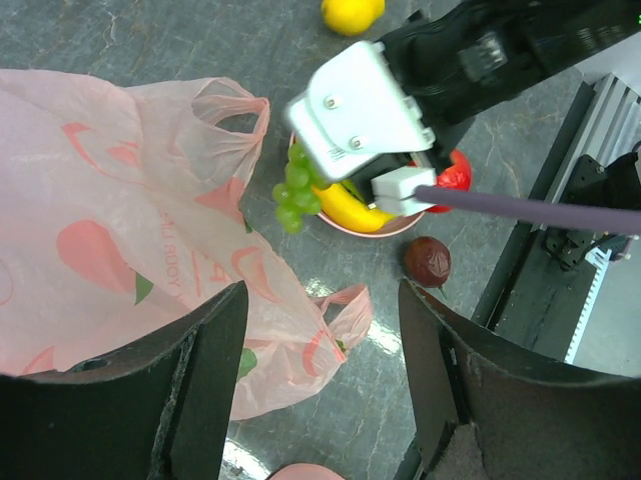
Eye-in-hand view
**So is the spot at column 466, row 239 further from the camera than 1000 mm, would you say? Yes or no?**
No.

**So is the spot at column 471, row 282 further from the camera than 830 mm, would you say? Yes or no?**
No.

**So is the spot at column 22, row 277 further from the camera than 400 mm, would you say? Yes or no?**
No.

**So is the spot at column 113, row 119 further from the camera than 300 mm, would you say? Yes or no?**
Yes.

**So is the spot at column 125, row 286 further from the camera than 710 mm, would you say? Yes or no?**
No.

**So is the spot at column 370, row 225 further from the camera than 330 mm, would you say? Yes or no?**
Yes.

